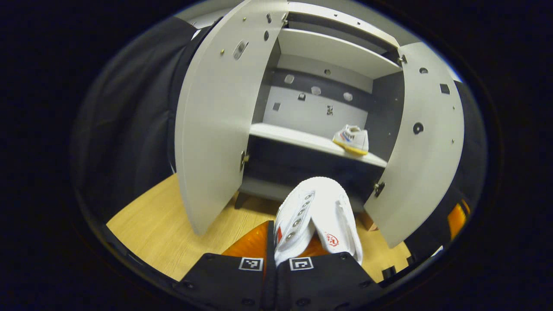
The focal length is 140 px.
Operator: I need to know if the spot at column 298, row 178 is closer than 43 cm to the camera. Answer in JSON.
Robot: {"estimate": false}
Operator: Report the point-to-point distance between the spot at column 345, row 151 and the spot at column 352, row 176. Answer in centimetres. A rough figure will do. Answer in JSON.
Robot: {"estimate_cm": 29}
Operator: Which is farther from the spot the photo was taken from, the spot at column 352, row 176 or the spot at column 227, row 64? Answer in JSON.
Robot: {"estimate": "spot at column 352, row 176"}
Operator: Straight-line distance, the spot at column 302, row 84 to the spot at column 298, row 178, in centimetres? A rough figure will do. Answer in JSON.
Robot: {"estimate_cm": 48}
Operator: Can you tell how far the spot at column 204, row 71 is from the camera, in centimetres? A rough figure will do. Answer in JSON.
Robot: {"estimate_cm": 12}
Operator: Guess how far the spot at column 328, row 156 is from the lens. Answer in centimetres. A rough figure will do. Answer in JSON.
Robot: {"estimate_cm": 64}
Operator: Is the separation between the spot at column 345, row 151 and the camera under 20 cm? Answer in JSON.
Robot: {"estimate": false}
